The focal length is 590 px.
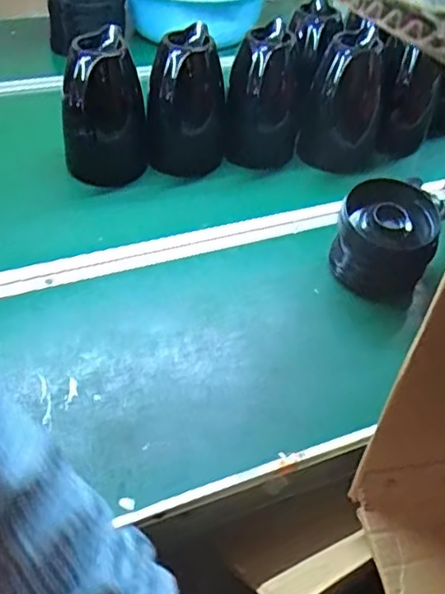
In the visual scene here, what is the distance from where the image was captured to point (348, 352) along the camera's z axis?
0.700 meters

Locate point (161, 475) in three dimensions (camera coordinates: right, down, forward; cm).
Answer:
(-6.0, 17.8, 59.3)

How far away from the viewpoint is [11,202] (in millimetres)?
1015

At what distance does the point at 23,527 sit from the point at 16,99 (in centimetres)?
96.6

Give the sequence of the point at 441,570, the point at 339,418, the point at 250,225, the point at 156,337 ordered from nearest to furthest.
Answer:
1. the point at 441,570
2. the point at 339,418
3. the point at 156,337
4. the point at 250,225

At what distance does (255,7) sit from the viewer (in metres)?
1.352

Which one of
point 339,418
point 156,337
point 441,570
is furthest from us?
point 156,337

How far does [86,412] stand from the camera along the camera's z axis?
0.635 meters

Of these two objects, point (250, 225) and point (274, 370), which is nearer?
point (274, 370)

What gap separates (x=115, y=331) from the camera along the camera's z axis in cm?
71.7

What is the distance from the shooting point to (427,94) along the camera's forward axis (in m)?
1.043

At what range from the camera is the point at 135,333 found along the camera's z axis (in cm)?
70.9

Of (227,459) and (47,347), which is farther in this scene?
(47,347)

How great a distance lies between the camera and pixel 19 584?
0.275 metres

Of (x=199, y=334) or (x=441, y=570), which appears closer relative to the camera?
(x=441, y=570)

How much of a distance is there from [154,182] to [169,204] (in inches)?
1.79

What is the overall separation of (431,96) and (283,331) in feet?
1.933

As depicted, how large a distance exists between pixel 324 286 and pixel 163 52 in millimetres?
419

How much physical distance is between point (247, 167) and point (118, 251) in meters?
0.298

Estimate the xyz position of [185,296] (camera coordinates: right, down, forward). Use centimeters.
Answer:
(-4.8, -0.1, 76.3)

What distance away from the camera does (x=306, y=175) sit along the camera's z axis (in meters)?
1.012

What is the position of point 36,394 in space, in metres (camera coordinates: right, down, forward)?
(-0.202, 0.106, 0.642)

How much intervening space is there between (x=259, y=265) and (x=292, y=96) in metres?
0.356
